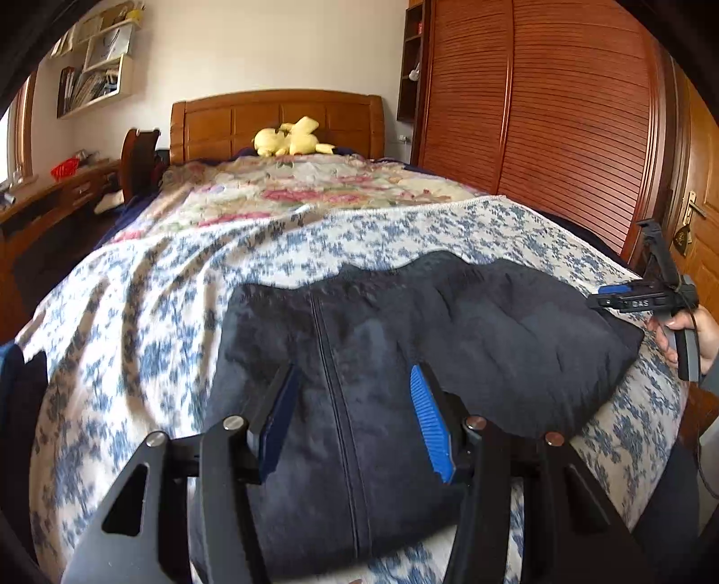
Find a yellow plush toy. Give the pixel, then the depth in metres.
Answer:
[292, 139], 1.395 metres

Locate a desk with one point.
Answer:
(54, 202)

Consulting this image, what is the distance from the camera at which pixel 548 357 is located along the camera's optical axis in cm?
22.3

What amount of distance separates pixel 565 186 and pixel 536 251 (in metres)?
0.462

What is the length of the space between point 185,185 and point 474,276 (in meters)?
1.253

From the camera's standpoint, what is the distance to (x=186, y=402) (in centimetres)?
21.7

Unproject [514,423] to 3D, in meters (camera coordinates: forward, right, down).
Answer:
(0.177, 0.125, 0.099)

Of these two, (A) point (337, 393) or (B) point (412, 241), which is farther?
(B) point (412, 241)

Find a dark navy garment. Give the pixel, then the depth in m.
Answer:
(450, 337), 0.255 m

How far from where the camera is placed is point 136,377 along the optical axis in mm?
226

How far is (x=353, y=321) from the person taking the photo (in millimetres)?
292

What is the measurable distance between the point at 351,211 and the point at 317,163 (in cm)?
81.6

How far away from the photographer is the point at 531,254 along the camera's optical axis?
0.575 m

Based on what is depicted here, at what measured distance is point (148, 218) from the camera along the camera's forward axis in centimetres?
67.4

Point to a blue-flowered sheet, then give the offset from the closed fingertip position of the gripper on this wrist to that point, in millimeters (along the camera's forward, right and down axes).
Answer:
(135, 315), offset (174, -320, -11)

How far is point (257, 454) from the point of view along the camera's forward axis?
0.212 ft

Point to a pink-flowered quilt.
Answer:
(315,189)

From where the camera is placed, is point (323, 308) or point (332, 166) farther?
point (332, 166)

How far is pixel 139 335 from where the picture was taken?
0.906 feet

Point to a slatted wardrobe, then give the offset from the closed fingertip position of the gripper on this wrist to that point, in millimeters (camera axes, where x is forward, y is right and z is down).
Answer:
(562, 135), offset (548, 771, -647)

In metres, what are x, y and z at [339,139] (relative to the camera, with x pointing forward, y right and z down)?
(1.632, -0.113, -1.069)

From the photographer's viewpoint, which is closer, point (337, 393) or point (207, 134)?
point (337, 393)

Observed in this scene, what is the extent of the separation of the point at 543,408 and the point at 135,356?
0.431 metres
